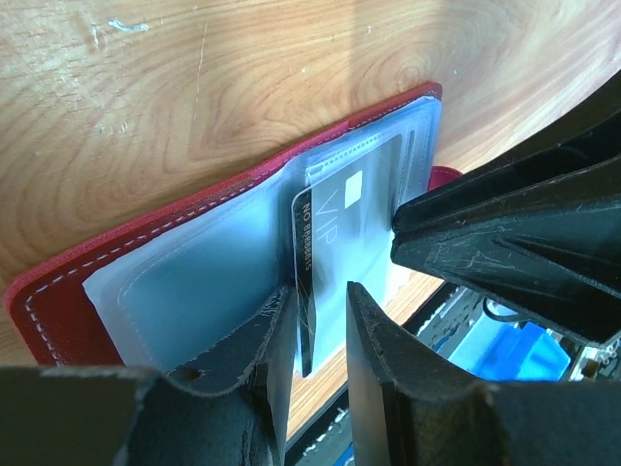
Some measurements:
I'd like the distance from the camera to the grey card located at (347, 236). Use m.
The grey card located at (347, 236) sits about 0.152 m away.

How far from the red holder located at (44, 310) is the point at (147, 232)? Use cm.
I get 2.5 cm.

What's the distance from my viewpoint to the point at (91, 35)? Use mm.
Roughly 74 mm.

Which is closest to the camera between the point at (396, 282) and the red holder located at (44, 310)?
That would be the red holder located at (44, 310).

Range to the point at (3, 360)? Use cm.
That's 8.7 cm.

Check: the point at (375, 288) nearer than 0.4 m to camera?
yes

